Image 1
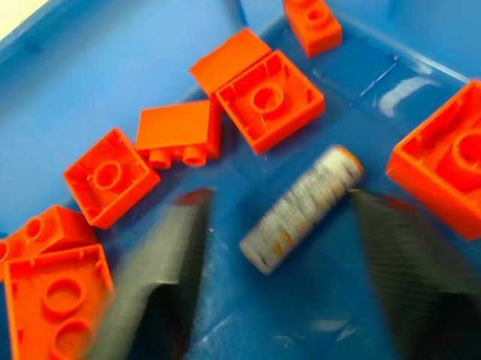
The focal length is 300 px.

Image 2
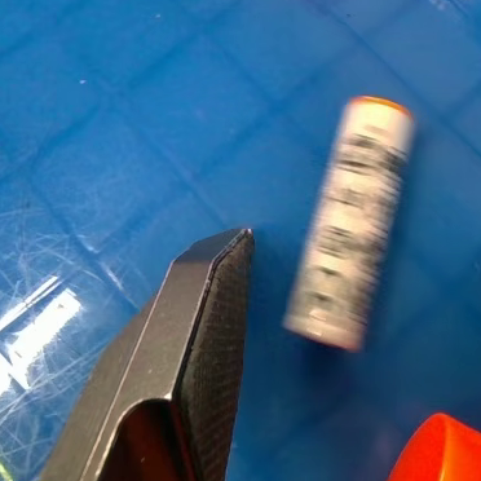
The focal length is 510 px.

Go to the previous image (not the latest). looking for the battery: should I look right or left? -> right
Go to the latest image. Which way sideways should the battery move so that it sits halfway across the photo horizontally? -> left
